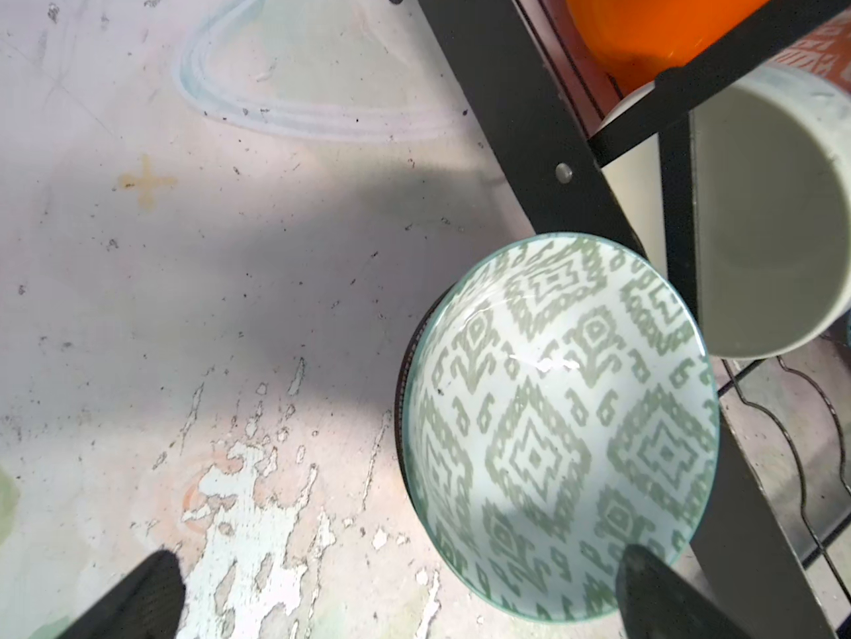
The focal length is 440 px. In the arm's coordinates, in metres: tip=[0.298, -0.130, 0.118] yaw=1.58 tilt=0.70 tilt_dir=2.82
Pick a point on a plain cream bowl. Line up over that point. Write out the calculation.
Plain cream bowl: at (793, 155)
Spot straight below the gripper: (324, 482)
Gap right in the image ≈ 0.129 m
Gap up in the image ≈ 0.102 m
Image right, in the arm's axes = (cos(yaw), sin(yaw)) = (cos(1.58), sin(1.58)) = (-0.009, 1.000)
Image up, in the arm's axes = (-sin(yaw), cos(yaw)) = (-1.000, -0.009)
Move = gap right × image right + gap up × image up = 0.129 × (-0.009, 1.000) + 0.102 × (-1.000, -0.009) = (-0.103, 0.128) m
Goal = tip + move = (0.298, -0.130) + (-0.103, 0.128) = (0.195, -0.002) m
Length of the move = √((-0.103)² + 0.128²) = 0.164 m
Lined up to begin with (within 0.02 m)? 0.164 ≥ 0.02, so no
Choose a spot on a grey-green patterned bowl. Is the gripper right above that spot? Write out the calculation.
Grey-green patterned bowl: at (559, 436)
Spot straight below the gripper: (324, 482)
Gap right in the image ≈ 0.088 m
Gap up in the image ≈ 0.018 m
Image right, in the arm's axes = (cos(yaw), sin(yaw)) = (cos(1.58), sin(1.58)) = (-0.009, 1.000)
Image up, in the arm's axes = (-sin(yaw), cos(yaw)) = (-1.000, -0.009)
Move = gap right × image right + gap up × image up = 0.088 × (-0.009, 1.000) + 0.018 × (-1.000, -0.009) = (-0.019, 0.088) m
Goal = tip + move = (0.298, -0.130) + (-0.019, 0.088) = (0.279, -0.042) m
Length of the move = √((-0.019)² + 0.088²) = 0.090 m
Lined up (within 0.02 m)? 0.090 ≥ 0.02, so no
